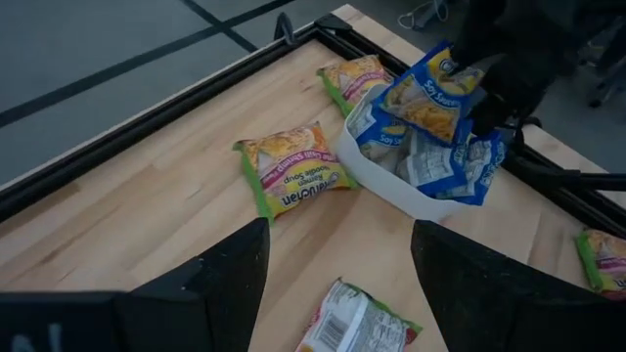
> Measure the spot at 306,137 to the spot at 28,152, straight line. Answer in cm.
137.2 centimetres
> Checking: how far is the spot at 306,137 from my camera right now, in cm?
43.6 centimetres
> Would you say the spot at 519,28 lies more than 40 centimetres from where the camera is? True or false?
false
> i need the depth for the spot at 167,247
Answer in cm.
35.4 centimetres
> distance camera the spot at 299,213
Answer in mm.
420 millimetres
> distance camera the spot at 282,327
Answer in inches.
13.4 inches
